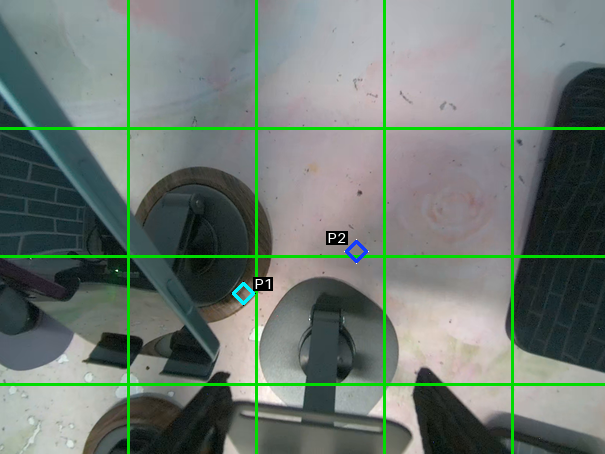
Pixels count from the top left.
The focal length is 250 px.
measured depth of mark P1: 0.161 m.
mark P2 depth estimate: 0.157 m.
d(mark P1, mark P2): 0.074 m.
